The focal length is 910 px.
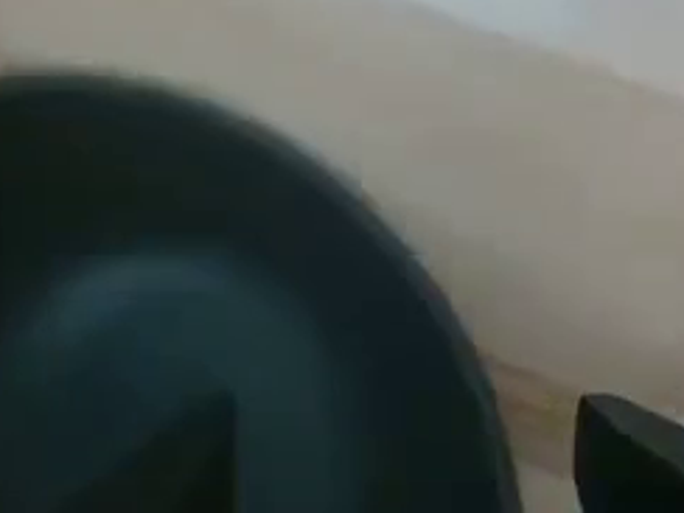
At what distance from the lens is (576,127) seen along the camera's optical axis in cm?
19.8

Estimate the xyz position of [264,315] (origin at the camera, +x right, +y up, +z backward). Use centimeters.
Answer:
(-1.7, -1.3, -19.9)

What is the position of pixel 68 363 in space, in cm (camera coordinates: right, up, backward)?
(-6.3, -2.4, -20.7)

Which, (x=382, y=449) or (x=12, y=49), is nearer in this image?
(x=382, y=449)

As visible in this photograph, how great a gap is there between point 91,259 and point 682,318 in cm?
12.9

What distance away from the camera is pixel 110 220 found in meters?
0.193

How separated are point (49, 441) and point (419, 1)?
0.131 meters

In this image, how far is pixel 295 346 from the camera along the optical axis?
198mm

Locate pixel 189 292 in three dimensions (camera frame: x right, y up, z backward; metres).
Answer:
(-0.034, -0.008, -0.202)

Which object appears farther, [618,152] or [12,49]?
[12,49]

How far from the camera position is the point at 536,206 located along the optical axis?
20.1 centimetres

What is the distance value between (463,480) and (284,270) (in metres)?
0.061

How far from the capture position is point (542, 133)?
0.654ft

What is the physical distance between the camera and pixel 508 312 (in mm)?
203

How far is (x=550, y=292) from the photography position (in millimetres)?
201

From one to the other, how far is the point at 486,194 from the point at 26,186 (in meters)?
0.097

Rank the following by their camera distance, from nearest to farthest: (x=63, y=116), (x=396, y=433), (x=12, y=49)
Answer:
(x=63, y=116)
(x=396, y=433)
(x=12, y=49)

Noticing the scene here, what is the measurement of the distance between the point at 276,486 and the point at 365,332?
0.142 feet

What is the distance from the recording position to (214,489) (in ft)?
0.290

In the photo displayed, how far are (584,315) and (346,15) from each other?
3.34 inches

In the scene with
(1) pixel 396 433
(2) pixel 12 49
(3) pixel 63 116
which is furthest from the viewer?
(2) pixel 12 49

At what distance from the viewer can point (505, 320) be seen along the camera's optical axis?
0.668 feet

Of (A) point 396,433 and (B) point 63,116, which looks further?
(A) point 396,433
